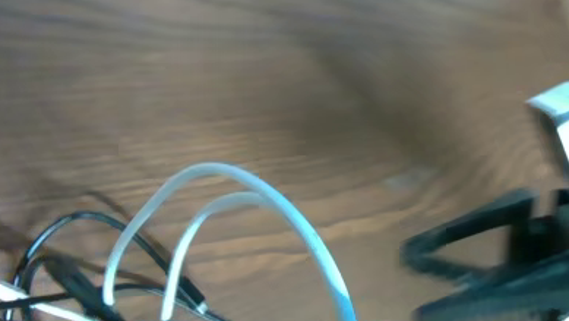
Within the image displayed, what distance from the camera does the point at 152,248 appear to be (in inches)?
13.69

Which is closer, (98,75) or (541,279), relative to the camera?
(541,279)

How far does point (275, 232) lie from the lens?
39.9 centimetres

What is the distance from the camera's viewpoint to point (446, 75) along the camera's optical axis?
56.9 cm

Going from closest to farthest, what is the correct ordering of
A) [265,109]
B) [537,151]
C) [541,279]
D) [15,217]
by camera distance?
[541,279], [15,217], [265,109], [537,151]

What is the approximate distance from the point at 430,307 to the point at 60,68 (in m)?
0.299

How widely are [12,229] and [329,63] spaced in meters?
0.302

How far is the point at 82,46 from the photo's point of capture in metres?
0.370

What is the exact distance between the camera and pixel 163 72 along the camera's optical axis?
393 mm

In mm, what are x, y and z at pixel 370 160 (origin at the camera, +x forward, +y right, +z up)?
(471, 87, 0)

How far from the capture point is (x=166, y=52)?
399mm

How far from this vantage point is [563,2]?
78.7 centimetres

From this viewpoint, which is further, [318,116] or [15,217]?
[318,116]

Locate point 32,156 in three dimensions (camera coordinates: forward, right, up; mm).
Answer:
(333, -160, 2)

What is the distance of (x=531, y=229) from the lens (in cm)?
24.1

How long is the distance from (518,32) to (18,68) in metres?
0.643

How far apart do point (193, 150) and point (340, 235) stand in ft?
0.485

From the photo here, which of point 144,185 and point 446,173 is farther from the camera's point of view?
point 446,173

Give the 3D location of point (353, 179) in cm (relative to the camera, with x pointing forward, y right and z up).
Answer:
(45.4, 6.7, -1.8)

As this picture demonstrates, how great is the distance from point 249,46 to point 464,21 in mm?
337

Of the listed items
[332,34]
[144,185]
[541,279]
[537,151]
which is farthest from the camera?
[537,151]

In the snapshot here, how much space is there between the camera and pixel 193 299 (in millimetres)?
352

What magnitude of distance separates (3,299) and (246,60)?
0.253 meters
